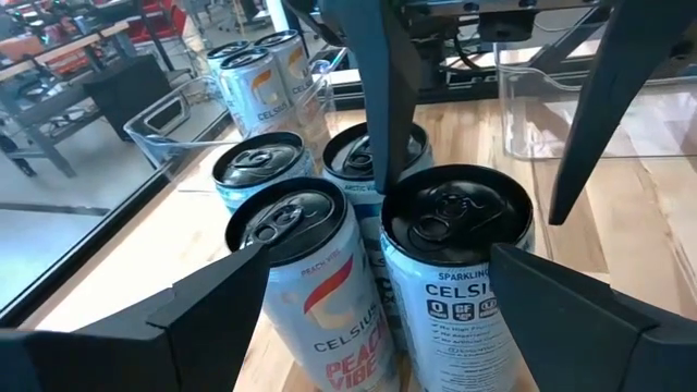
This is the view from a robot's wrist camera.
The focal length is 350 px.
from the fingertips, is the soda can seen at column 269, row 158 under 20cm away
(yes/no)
Yes.
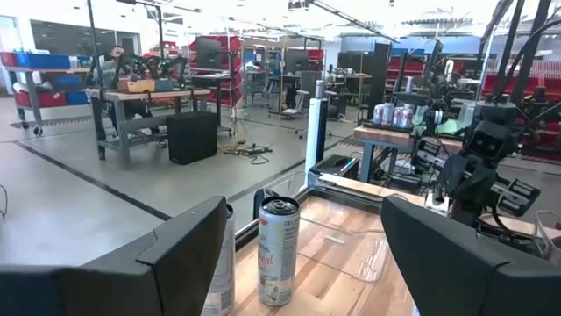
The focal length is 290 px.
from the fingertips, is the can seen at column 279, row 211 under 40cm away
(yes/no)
Yes.
